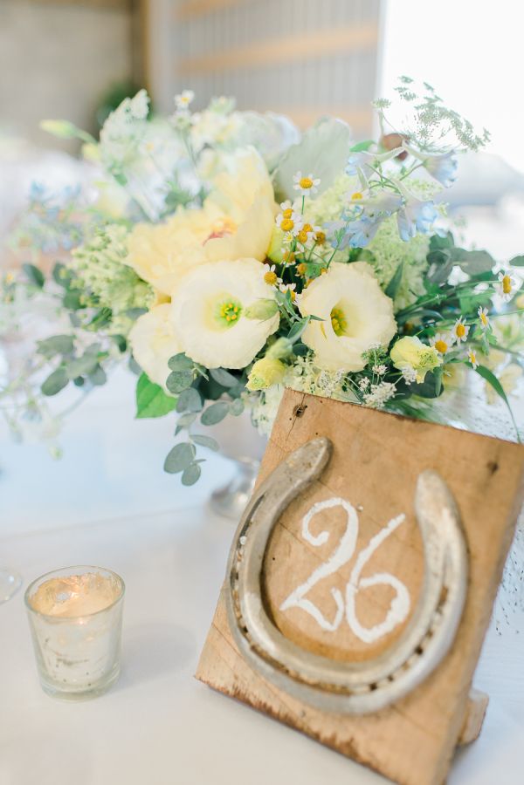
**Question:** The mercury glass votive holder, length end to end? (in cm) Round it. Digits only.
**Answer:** 7

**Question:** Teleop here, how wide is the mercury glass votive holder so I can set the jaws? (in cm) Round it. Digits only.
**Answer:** 5

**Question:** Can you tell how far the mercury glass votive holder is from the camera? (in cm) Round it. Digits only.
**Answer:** 55

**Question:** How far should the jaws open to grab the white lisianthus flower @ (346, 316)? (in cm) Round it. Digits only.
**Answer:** 6

